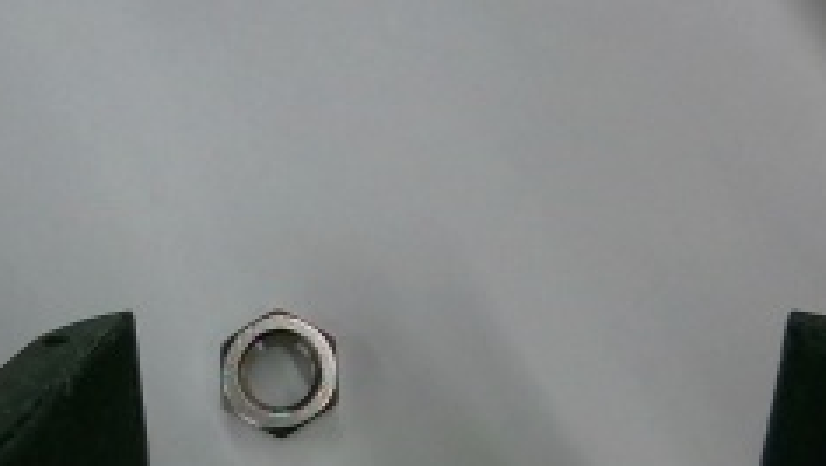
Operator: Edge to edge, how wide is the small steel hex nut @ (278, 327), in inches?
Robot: 0.8 inches
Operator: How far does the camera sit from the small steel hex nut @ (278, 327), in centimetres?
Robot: 14.1 centimetres
